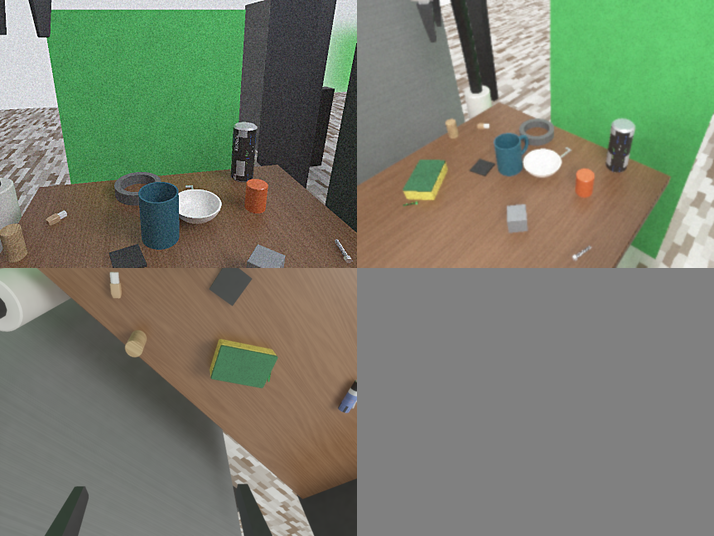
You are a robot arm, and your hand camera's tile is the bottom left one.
The tile seen at (230, 284) — how far ahead of the fingertips along the approach axis?
12.5 inches
Find the left/right offset of the sponge seen at (242, 363) relative to the tips of the gripper.
right 5.0 inches
Am I closer to the cylinder or to the plug?
the cylinder
lateral delta fingertips to the tile seen at (230, 284)
right 3.7 inches
Depth reading at the sponge seen at (242, 363)?
16.0 inches
